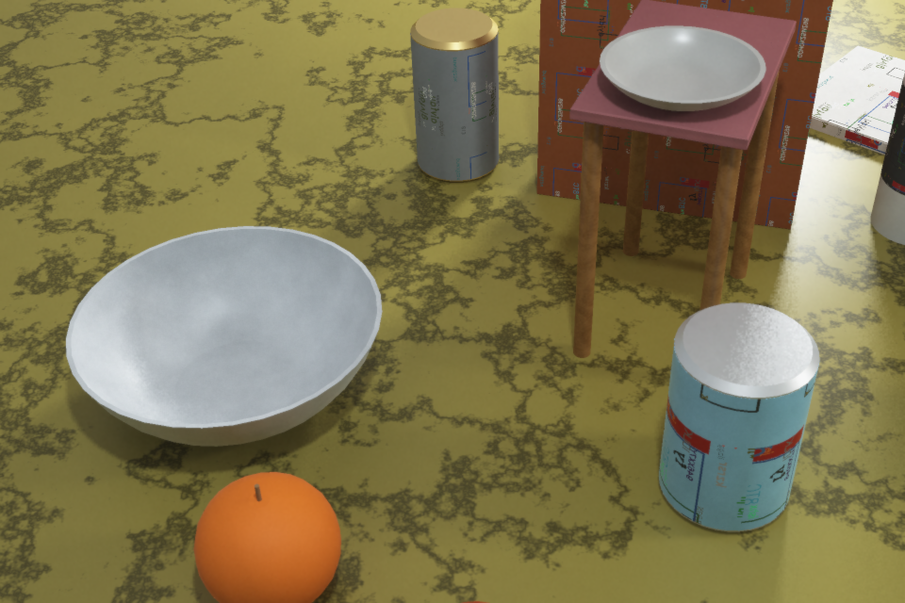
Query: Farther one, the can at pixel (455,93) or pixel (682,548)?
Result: can at pixel (455,93)
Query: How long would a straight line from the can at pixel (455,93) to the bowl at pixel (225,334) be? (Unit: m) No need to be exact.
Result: 0.25
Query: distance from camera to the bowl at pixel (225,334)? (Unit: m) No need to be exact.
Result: 0.79
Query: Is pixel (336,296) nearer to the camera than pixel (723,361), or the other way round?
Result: pixel (723,361)
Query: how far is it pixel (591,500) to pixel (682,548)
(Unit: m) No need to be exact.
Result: 0.06
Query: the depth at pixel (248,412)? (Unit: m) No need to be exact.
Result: 0.73
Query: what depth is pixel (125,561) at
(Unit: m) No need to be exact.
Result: 0.65
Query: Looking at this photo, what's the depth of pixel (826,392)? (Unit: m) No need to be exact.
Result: 0.74
